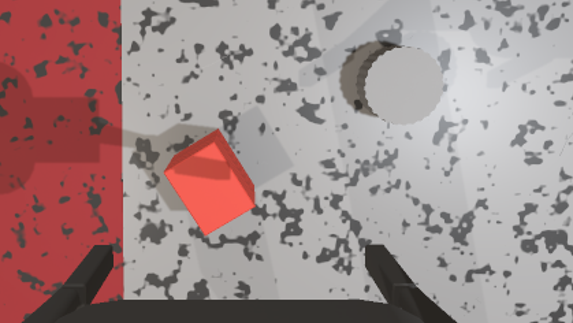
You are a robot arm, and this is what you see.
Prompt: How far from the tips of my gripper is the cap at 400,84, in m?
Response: From the fingertips, the distance to the cap at 400,84 comes to 0.132 m.

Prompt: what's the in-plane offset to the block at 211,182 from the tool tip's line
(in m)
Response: Lining up the fingers on the block at 211,182 means moving them 0.013 m to the left and 0.002 m up.

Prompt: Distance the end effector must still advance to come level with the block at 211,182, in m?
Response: The approach depth from the fingertips to the block at 211,182 is about 0.083 m.

